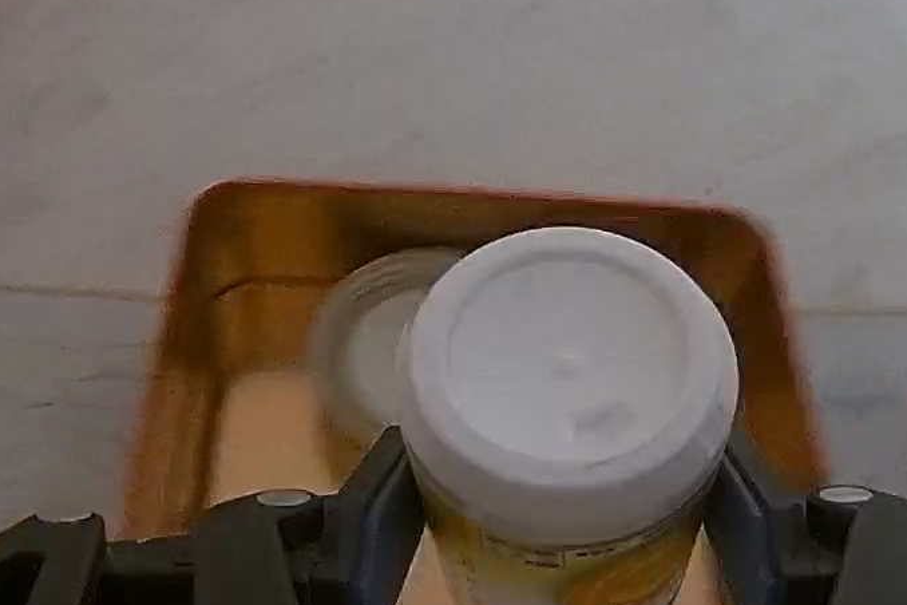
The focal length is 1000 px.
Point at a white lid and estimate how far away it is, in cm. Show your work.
Location: (570, 378)
Edge pixels: (407, 386), (737, 386)
Apparent size = 737 - 407 = 330 px
Physical size: about 4.0 cm
Distance = focal length * physical size / apparent size = 1000 * 4.0 / 330 = 12.1 cm
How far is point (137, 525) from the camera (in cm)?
22.2
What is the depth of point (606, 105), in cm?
43.6
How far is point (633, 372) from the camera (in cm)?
12.0
